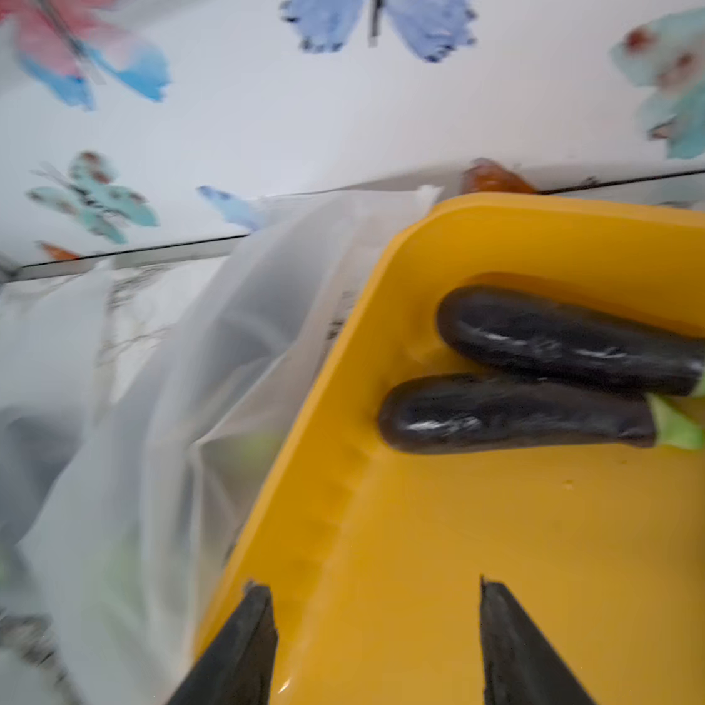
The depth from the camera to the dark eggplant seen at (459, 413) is two hundred nineteen millimetres.
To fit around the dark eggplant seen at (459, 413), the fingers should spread thirty millimetres.
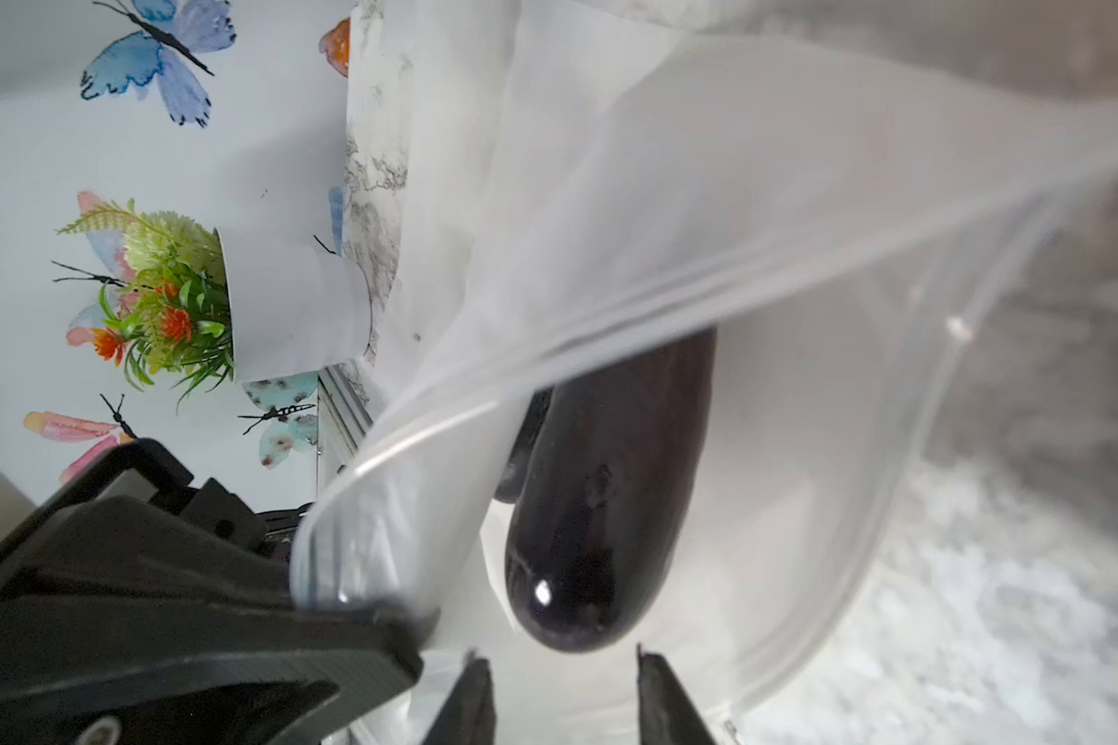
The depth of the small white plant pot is four hundred five millimetres.
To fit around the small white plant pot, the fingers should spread one hundred thirteen millimetres.
